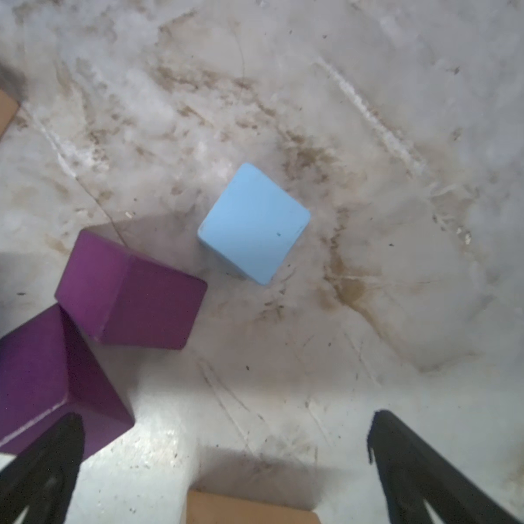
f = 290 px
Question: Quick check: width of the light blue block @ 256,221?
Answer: 2.9 centimetres

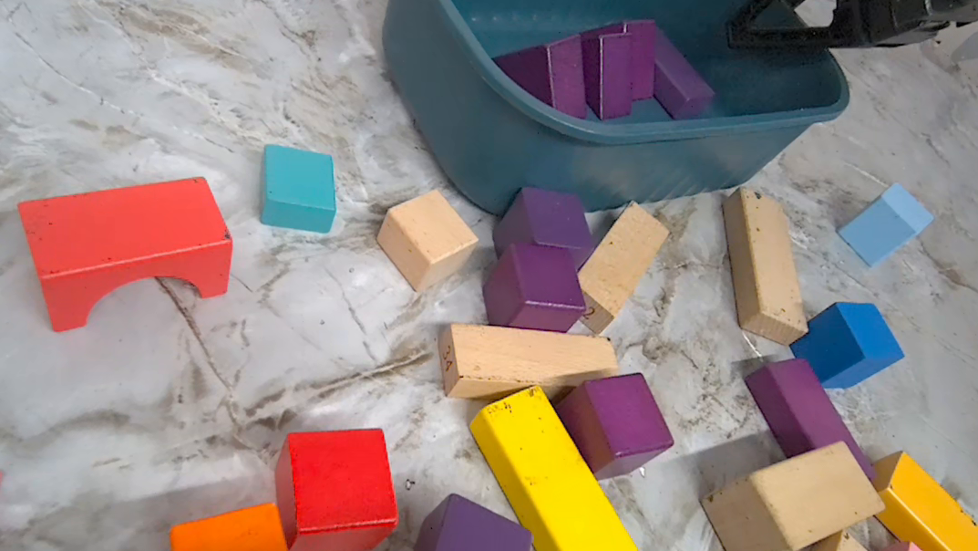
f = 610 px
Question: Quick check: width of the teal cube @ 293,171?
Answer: 2.8 centimetres

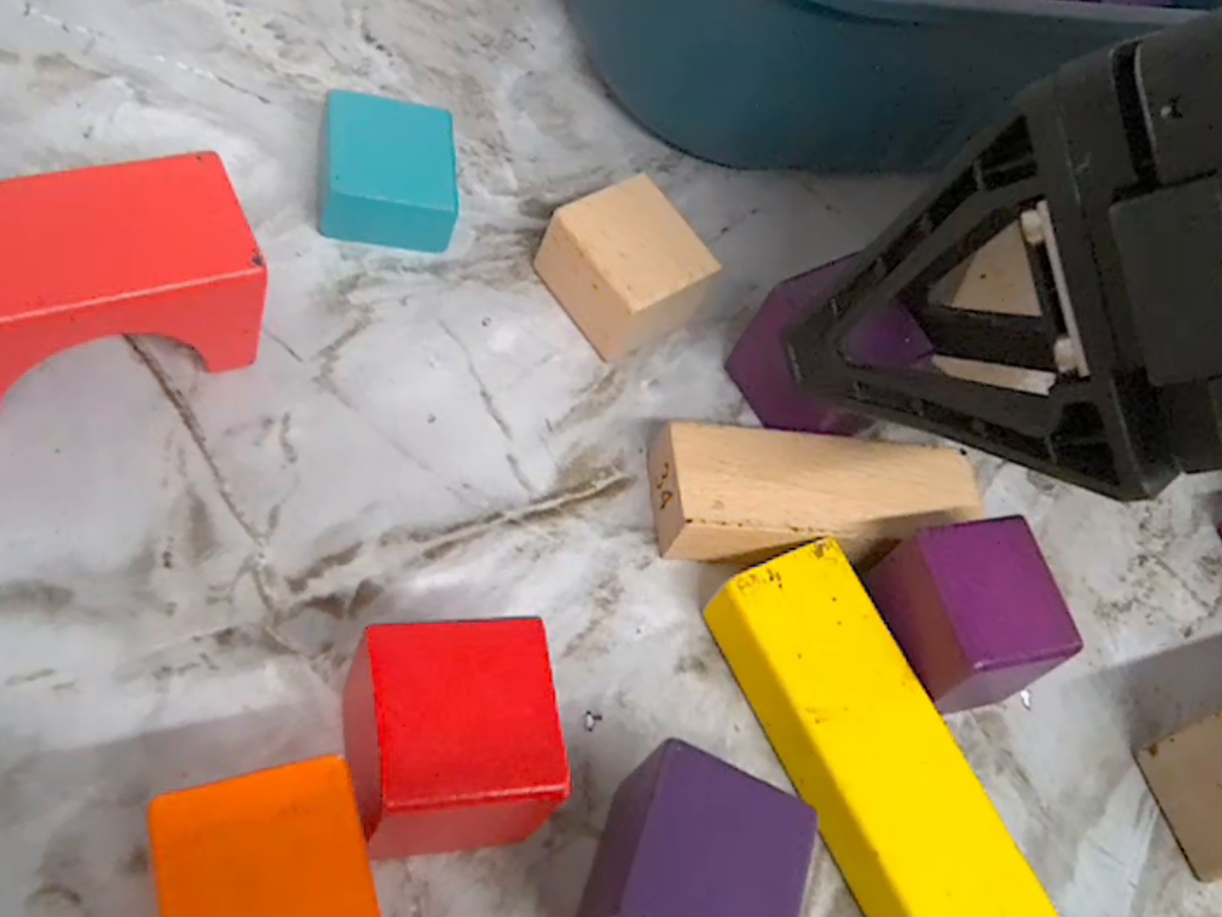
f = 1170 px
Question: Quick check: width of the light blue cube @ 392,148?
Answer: 2.7 centimetres

